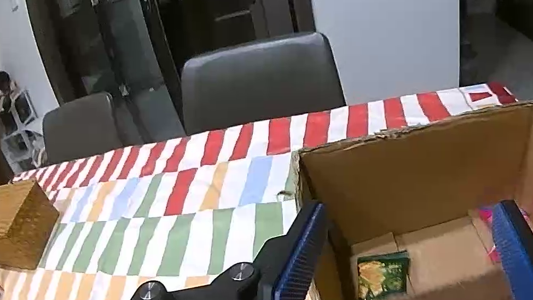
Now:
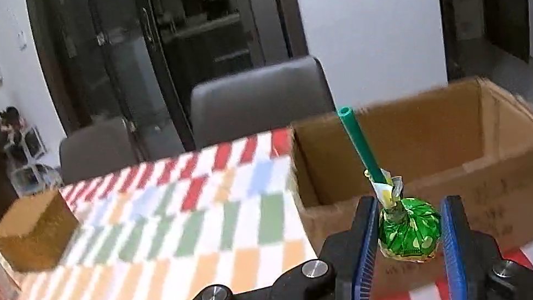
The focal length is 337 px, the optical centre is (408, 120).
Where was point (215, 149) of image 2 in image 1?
[205, 136]
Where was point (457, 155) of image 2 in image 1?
[493, 183]
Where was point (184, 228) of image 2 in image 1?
[168, 237]
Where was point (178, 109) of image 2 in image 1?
[172, 73]
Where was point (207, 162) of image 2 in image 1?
[196, 152]
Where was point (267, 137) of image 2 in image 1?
[264, 127]
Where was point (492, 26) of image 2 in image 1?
[505, 3]
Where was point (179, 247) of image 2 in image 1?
[163, 262]
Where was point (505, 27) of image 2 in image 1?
[518, 5]
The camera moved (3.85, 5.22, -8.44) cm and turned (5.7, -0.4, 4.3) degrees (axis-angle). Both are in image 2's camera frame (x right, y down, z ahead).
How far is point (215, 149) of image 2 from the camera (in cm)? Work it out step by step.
Same point in image 1: (205, 136)
Lens distortion: too large to triangulate
Depth by eye ≈ 64.5 cm
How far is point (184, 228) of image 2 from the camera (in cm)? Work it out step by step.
Same point in image 1: (168, 237)
Lens distortion: too large to triangulate
Depth by eye ≈ 42.8 cm
